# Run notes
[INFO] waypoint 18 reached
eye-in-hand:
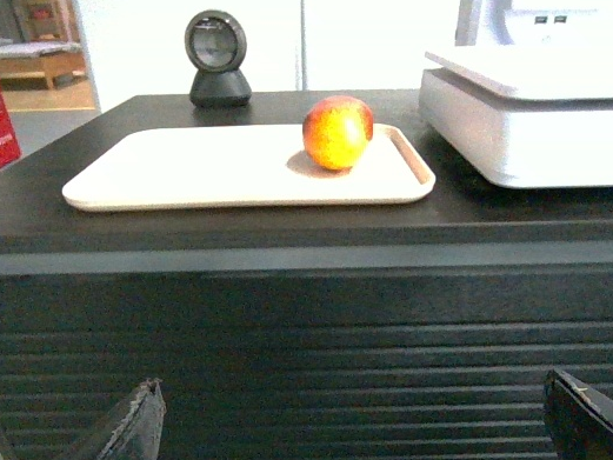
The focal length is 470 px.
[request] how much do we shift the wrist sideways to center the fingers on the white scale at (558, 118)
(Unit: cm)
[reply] 16.5 to the right
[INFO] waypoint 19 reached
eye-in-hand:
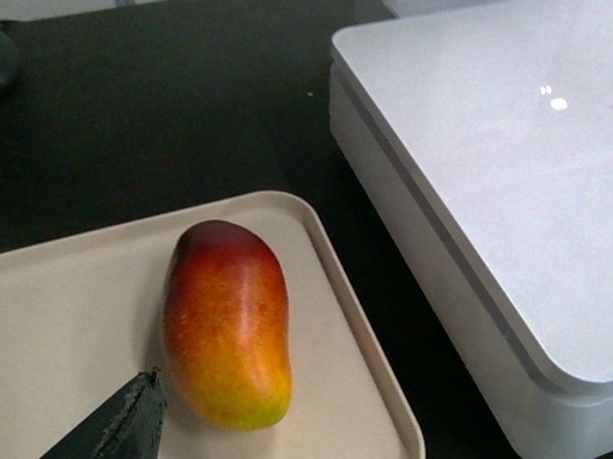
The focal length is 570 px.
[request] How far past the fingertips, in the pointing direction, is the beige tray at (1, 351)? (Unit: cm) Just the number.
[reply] 16.6
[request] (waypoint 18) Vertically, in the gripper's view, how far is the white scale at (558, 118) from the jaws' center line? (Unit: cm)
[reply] 0.1 up
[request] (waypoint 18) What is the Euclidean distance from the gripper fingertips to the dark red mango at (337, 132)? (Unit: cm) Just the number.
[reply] 33.6
